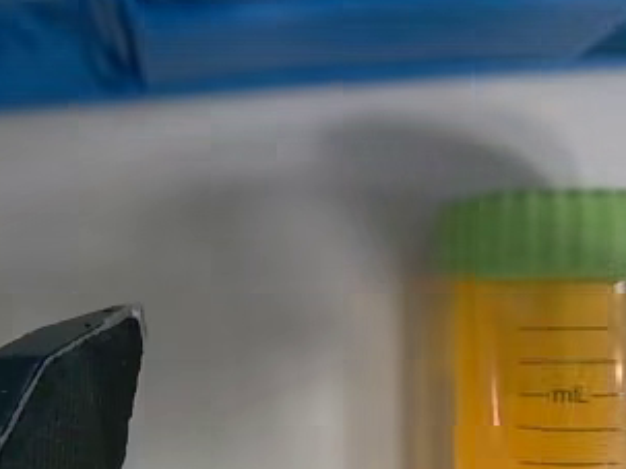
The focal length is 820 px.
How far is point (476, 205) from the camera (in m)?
0.115
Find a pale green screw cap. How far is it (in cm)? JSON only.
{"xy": [587, 234], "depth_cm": 11.4}
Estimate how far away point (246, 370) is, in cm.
12.8
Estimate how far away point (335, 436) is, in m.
0.131
